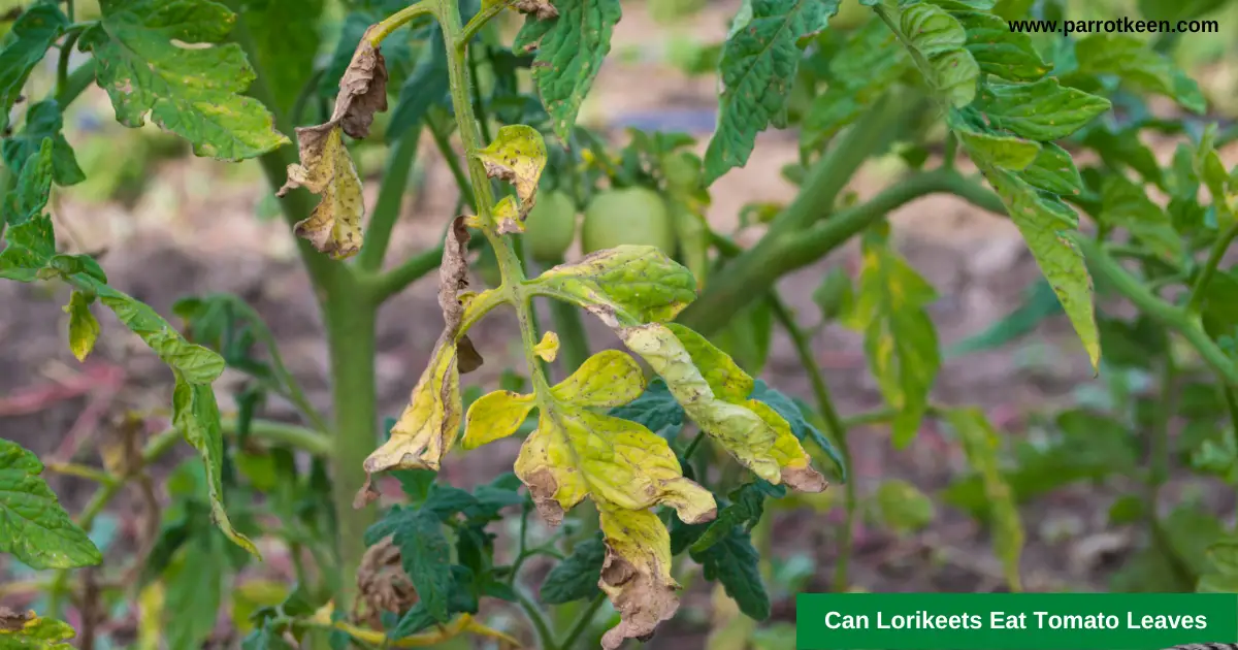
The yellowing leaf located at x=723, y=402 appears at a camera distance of 27 inches.
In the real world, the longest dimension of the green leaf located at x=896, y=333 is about 5 inches.
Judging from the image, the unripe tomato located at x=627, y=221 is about 2 inches long.
